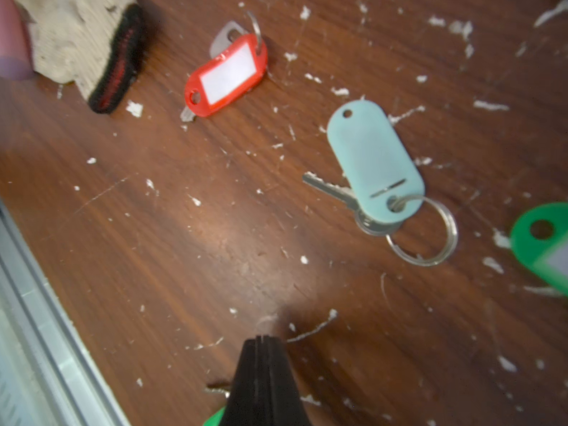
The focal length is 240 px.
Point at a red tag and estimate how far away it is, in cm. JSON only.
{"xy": [220, 81], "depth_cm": 12.5}
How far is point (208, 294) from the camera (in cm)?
13.0
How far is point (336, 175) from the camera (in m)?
0.106
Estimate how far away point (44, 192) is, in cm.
19.9
